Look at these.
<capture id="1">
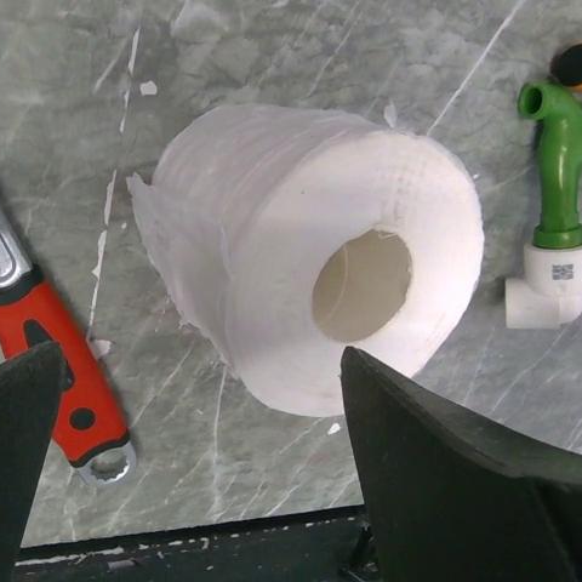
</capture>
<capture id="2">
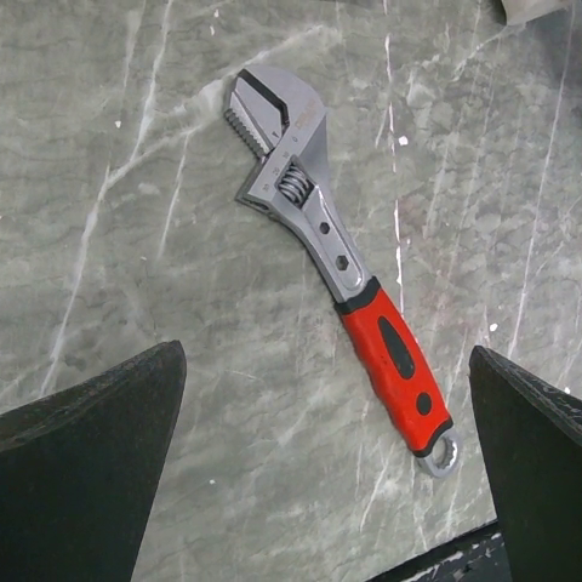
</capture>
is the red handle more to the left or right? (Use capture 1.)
left
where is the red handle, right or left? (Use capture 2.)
right
